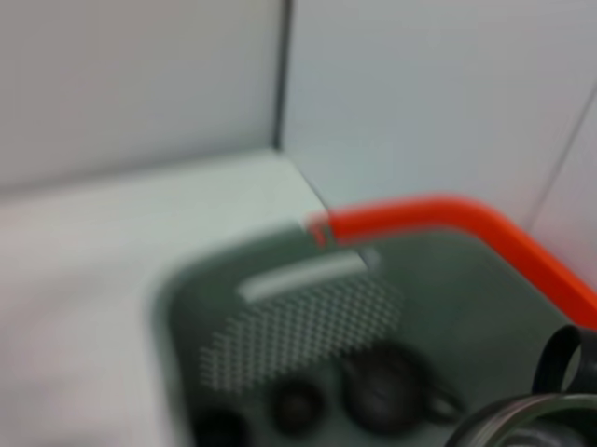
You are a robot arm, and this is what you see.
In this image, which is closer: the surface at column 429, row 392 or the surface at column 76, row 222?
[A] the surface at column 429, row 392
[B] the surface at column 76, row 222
[A] the surface at column 429, row 392
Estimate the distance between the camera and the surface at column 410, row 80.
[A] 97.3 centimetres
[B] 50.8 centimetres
[B] 50.8 centimetres
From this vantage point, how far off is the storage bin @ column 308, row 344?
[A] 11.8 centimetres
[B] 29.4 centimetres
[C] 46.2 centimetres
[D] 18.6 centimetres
[C] 46.2 centimetres
